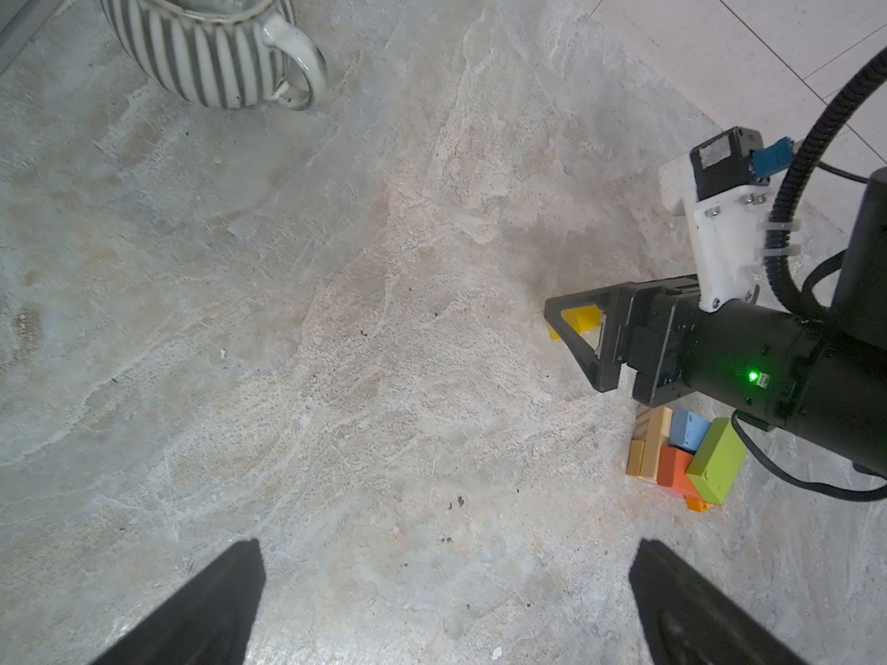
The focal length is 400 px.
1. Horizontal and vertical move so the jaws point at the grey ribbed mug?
12.2 centimeters left; 13.4 centimeters up
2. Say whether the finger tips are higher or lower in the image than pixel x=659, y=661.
higher
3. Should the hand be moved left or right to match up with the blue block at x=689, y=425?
right
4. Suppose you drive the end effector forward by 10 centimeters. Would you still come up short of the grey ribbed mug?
yes
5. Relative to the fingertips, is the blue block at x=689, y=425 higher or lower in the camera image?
higher
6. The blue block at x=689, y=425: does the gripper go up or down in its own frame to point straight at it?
down
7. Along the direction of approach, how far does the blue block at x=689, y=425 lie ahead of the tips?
about 20.3 centimeters
